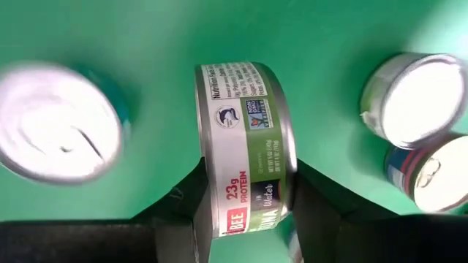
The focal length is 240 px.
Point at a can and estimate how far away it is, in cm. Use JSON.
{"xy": [247, 146], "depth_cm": 8.5}
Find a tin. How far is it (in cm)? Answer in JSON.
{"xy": [66, 126], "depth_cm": 17.3}
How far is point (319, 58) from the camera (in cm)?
21.6
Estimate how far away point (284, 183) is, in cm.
8.8
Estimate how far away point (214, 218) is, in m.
0.09
